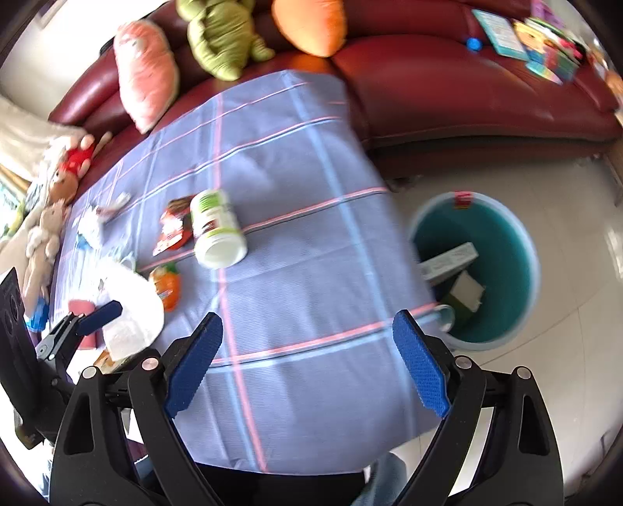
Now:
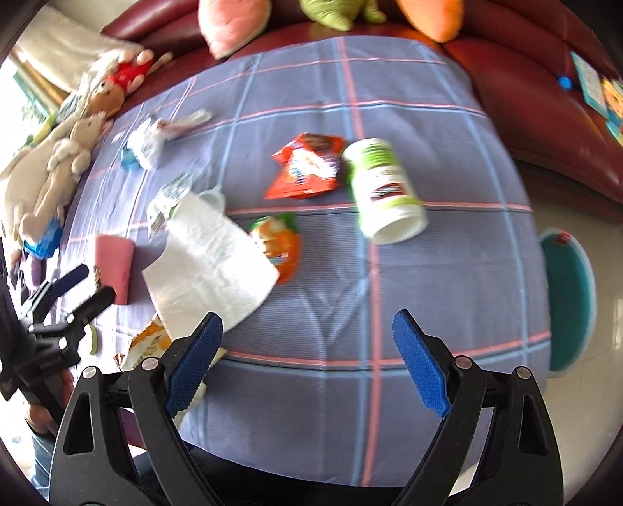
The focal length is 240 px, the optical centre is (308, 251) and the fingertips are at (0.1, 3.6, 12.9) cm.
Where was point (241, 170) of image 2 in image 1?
[147, 236]
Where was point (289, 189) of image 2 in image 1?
[165, 244]
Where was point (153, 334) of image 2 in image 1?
[104, 357]
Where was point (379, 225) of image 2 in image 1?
[203, 255]
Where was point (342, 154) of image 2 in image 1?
[191, 208]
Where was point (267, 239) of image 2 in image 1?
[156, 282]
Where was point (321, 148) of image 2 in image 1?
[180, 208]
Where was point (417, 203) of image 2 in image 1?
[229, 230]
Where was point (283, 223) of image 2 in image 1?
[165, 269]
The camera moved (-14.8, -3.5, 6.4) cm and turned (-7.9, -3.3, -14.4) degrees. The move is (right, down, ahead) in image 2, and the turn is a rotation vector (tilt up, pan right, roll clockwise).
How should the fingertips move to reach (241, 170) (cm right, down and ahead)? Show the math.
In image 1: (147, 236)
Lens distortion: too large to triangulate
Depth by eye ≈ 27.5 cm
Right of the camera ≈ -8.2 cm
Down from the camera ≈ -9.9 cm
From the fingertips = (right, down, depth) - fingertips = (-8.2, -9.9, 27.5) - (0.1, 3.6, 12.9) = (-8.3, -13.5, 14.6) cm
Would closing now pinch that exact spot? no
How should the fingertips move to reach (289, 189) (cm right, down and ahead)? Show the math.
In image 1: (165, 244)
Lens distortion: too large to triangulate
Depth by eye ≈ 22.1 cm
Right of the camera = (x - centre x) · depth / focal length = (289 - 308) · 22.1 / 240 = -1.7 cm
Down from the camera = (y - centre y) · depth / focal length = (189 - 251) · 22.1 / 240 = -5.7 cm
From the fingertips = (right, down, depth) - fingertips = (-1.7, -5.7, 22.1) - (0.1, 3.6, 12.9) = (-1.8, -9.3, 9.2) cm
Would closing now pinch that exact spot? no
